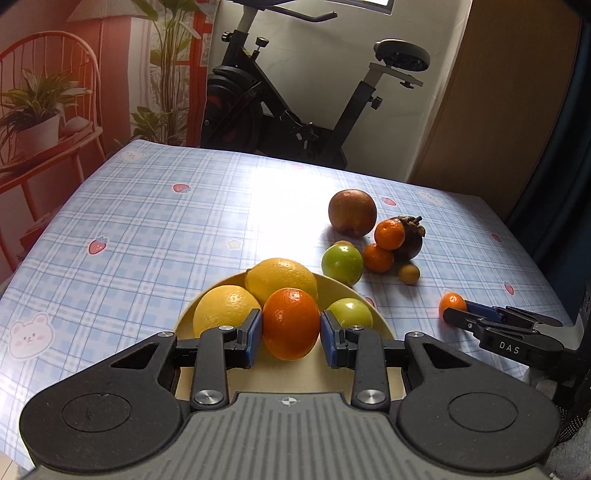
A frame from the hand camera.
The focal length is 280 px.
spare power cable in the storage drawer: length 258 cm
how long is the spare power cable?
258 cm
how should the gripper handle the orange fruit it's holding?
Use a light, steady grip so the skin doesn't get bruised, and lift it slowly clear of the other fruit.
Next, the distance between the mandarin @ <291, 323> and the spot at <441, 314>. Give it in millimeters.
About 228 millimetres.
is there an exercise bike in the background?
Yes, there's a black exercise bike behind the table.
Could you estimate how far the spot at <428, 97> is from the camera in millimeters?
Estimated at 960 millimetres.
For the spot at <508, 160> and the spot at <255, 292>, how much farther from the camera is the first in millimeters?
Roughly 296 millimetres farther from the camera.
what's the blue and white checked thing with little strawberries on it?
It's a tablecloth covering the table.
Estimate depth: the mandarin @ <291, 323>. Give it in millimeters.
Approximately 134 millimetres.
